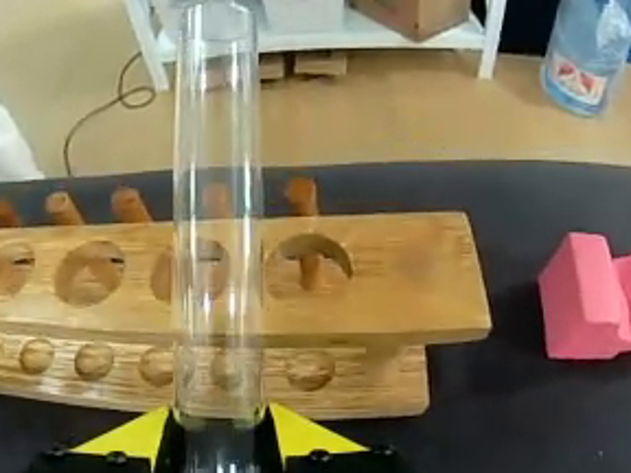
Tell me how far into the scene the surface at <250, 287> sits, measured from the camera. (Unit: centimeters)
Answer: It's about 10.3 cm away.
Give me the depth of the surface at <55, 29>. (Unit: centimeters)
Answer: Roughly 190.7 cm.
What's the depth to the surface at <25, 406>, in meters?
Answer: Estimated at 0.171 m.
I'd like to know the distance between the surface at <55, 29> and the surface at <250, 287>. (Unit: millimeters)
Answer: 2452 mm
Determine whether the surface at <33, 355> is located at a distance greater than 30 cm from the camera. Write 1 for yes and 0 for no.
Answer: 0
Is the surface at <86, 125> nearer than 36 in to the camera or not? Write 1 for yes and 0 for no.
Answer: 0
